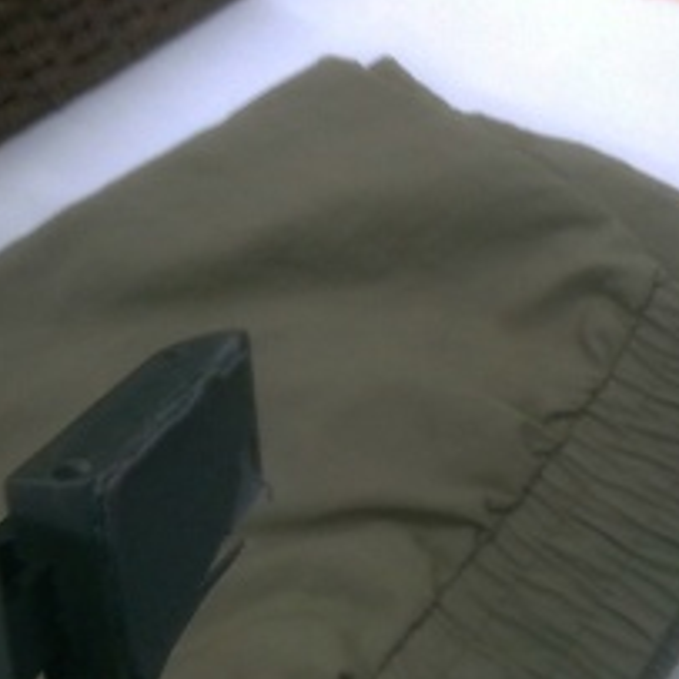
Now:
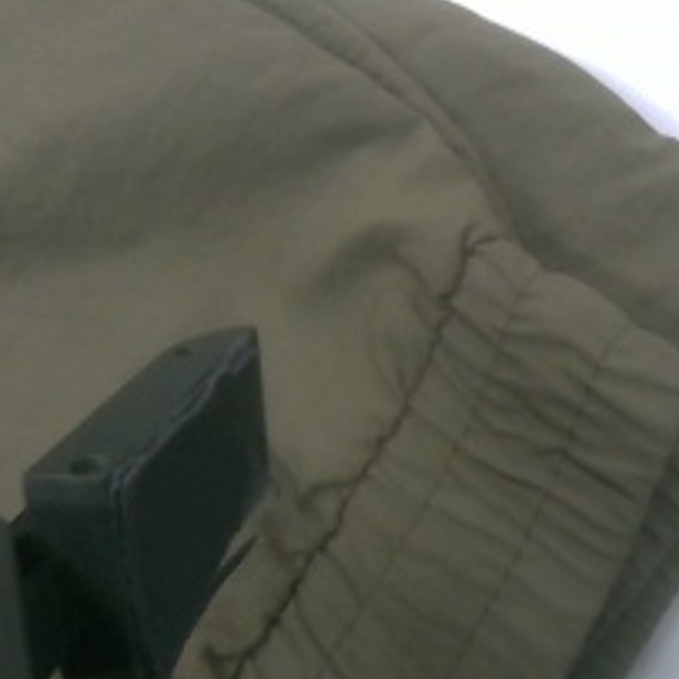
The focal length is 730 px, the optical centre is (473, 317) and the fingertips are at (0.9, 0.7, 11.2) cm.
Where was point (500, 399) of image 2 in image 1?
[678, 367]
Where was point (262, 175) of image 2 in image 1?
[493, 240]
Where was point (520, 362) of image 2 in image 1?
out of view
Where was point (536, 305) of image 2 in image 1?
out of view
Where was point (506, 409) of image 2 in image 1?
out of view
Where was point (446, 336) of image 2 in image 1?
[639, 333]
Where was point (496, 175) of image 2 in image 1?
[659, 253]
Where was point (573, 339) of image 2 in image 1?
out of view
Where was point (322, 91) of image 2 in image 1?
[548, 192]
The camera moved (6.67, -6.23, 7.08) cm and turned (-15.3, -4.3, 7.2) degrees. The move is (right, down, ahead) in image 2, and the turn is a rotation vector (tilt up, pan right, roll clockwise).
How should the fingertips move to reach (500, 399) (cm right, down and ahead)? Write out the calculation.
Match in image 1: (678, 367)
Lens distortion: small
Without the rotation = (678, 367) rotated by (15.3, 4.3, -7.2) degrees = (736, 138)
Shift in y = 138 - 399 = -261 px
Pixels from centre = 138 - 317 = -179 px
Depth = (focal length · move down - pixels from centre · move ahead) / shift = (730 · (-6.23) - (-179) · 7.08) / (-261) = (-4547.9 - (-1267.32)) / (-261) = -3280.58 / (-261) = 12.6 cm
Right of the camera = (x - centre x) · depth / focal length = (500 - 473) · 12.6 / 730 = 0.5 cm
Down from the camera = (y - centre y) · depth / focal length = (399 - 317) · 12.6 / 730 = 1.4 cm
From the fingertips = (right, down, depth) - fingertips = (0.5, 1.4, 12.6) - (0.9, 0.7, 11.2) = (-0.4, 0.7, 1.4) cm
Would the fingertips close on that exact spot? maybe
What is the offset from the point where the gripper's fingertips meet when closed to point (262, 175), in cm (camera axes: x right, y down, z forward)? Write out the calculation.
Match in image 1: (493, 240)
Lens distortion: small
Without the rotation = (493, 240) rotated by (15.3, 4.3, -7.2) degrees = (528, 26)
Shift in x = 528 - 262 = 266 px
Pixels from centre = 528 - 473 = 55 px
Depth = (focal length · move right - pixels from centre · move ahead) / shift = (730 · 6.67 - 55 · 7.08) / 266 = (4869.1 - 389.4) / 266 = 4479.7 / 266 = 16.8 cm
Right of the camera = (x - centre x) · depth / focal length = (262 - 473) · 16.8 / 730 = -4.9 cm
Down from the camera = (y - centre y) · depth / focal length = (175 - 317) · 16.8 / 730 = -3.3 cm
From the fingertips = (right, down, depth) - fingertips = (-4.9, -3.3, 16.8) - (0.9, 0.7, 11.2) = (-5.8, -4.0, 5.6) cm
Would the fingertips close on that exact spot? no
